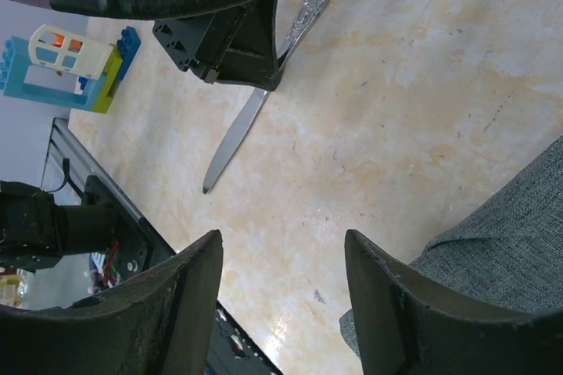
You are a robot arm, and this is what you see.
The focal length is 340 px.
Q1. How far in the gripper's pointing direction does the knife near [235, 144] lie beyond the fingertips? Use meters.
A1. 0.154 meters

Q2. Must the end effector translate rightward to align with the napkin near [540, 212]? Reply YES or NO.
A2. YES

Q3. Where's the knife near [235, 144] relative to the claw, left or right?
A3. Left

